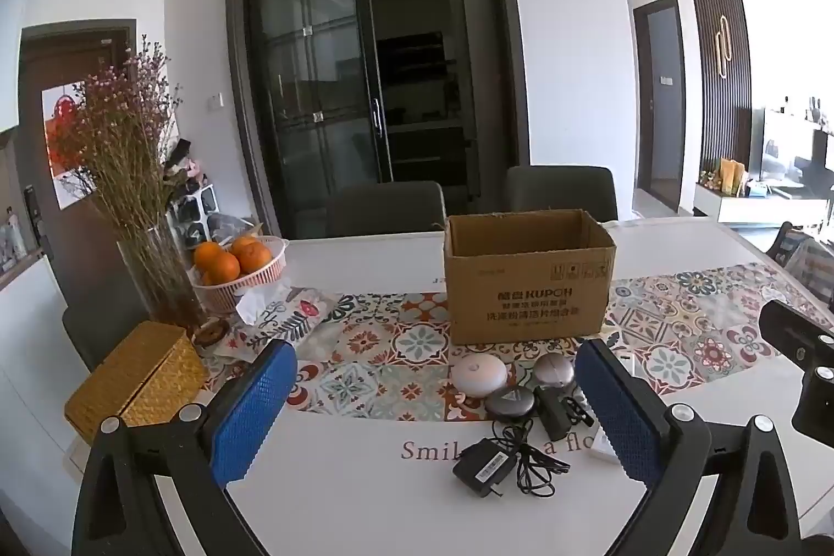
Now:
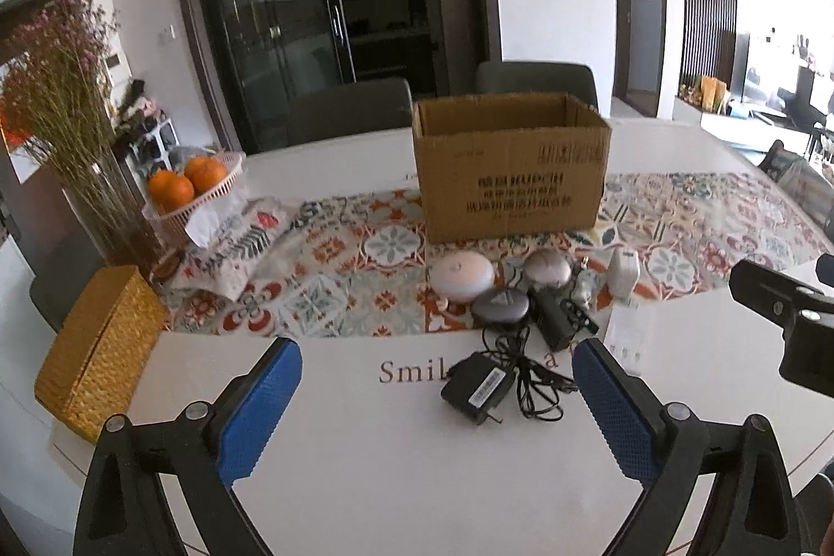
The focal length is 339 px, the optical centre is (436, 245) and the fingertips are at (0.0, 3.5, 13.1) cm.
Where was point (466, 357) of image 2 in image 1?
[477, 442]
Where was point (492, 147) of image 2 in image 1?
[511, 266]
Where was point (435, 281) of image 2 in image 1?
[455, 378]
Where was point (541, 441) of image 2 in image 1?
[534, 513]
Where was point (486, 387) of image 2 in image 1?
[490, 466]
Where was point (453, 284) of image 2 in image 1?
[471, 381]
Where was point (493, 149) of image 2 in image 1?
[511, 269]
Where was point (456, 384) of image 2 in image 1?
[466, 463]
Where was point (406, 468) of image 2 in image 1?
[417, 527]
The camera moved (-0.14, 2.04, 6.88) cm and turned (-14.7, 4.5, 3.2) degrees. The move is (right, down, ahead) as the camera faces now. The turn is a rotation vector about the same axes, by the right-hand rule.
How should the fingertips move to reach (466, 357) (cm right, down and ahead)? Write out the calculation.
In image 1: (477, 442)
Lens distortion: too large to triangulate
Estimated depth ≈ 32.0 cm
Right of the camera ≈ 3.0 cm
Down from the camera ≈ 11.0 cm
Offset = (right, down, depth) - fingertips = (3.0, 11.0, 32.0) - (0.0, 3.5, 13.1) = (3.0, 7.5, 18.9) cm
Would closing now pinch that exact spot? no
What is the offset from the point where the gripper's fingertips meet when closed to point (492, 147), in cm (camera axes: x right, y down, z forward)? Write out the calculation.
In image 1: (511, 266)
Lens distortion: too large to triangulate
Estimated depth ≈ 34.8 cm
Right of the camera ≈ 6.0 cm
Down from the camera ≈ -10.6 cm
Offset = (right, down, depth) - fingertips = (6.0, -10.6, 34.8) - (0.0, 3.5, 13.1) = (6.0, -14.1, 21.7) cm
Would closing now pinch that exact spot? no
